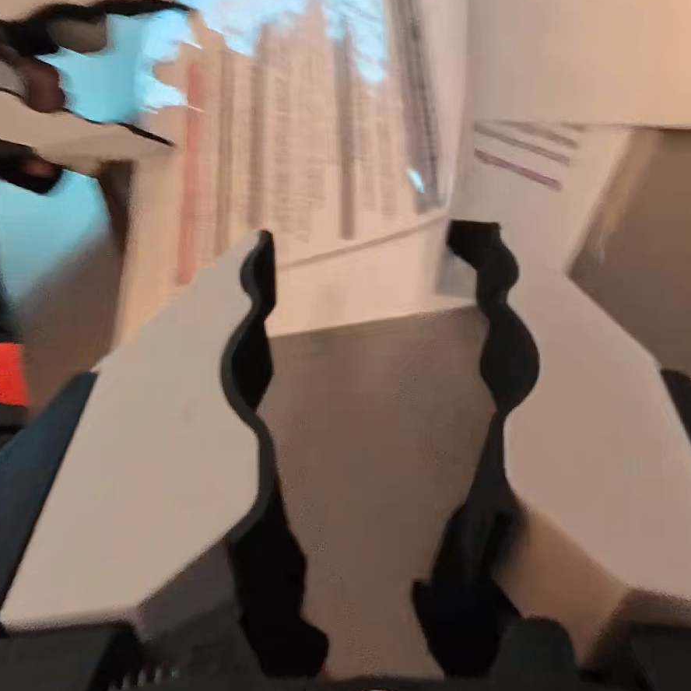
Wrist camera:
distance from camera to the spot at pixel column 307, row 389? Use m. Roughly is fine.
~0.23 meters.
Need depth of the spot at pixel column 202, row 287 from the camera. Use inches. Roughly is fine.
~4 inches.
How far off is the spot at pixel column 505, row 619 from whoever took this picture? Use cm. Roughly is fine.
~17 centimeters.
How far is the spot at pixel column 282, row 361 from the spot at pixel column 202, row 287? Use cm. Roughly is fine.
~14 centimeters.
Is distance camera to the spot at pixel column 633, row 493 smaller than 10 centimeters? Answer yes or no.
Yes.
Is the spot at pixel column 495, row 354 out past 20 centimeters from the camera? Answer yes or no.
No.
